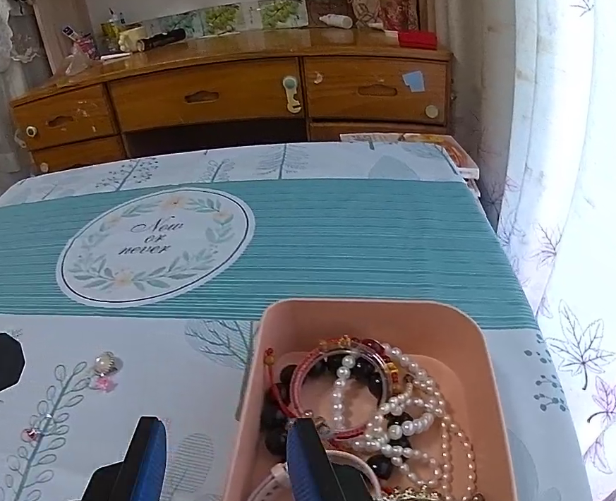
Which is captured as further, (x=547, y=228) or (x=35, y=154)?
(x=35, y=154)

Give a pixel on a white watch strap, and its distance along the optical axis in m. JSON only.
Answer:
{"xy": [270, 497], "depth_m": 0.182}

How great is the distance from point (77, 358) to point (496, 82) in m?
0.840

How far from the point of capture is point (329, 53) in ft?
2.993

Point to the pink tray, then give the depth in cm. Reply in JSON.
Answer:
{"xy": [472, 384], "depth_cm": 23.0}

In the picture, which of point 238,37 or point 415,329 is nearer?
point 415,329

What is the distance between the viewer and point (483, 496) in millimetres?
180

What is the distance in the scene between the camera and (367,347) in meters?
0.243

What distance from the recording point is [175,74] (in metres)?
0.966

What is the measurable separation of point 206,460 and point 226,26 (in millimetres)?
1493

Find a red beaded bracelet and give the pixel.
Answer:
(348, 346)

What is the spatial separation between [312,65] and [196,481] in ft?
3.004

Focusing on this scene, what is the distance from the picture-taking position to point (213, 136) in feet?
3.492

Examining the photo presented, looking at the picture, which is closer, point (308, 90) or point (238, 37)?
point (308, 90)

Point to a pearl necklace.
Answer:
[410,412]

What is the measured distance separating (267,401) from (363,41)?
3.234 ft

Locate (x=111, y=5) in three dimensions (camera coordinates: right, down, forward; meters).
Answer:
(-0.657, -0.949, 1.306)

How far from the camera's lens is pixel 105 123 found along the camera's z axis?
1038 mm

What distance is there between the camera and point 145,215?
0.447 m

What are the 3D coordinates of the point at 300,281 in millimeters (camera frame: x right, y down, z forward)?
(-6, 24, 341)

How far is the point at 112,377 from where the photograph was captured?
264mm
